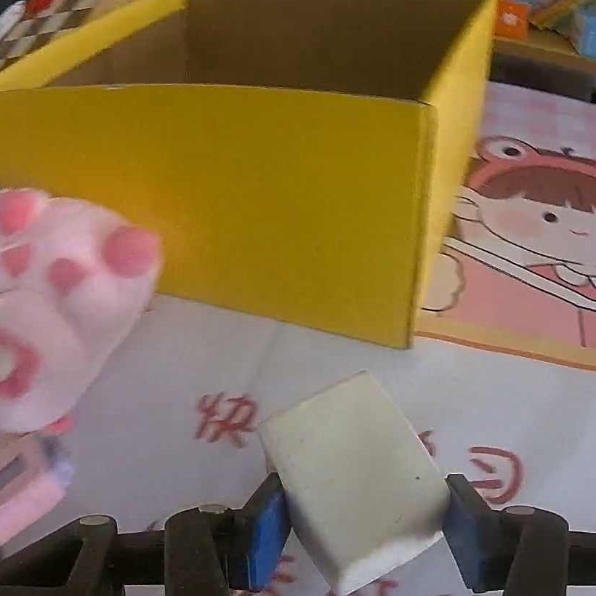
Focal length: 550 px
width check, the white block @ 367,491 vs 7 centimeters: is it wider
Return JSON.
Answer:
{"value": false}
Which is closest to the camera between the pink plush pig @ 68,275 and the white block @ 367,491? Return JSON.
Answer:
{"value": "white block"}
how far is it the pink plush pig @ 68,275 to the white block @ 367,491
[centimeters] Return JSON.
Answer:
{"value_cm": 15}
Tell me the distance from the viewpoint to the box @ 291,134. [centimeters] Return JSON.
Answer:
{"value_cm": 18}
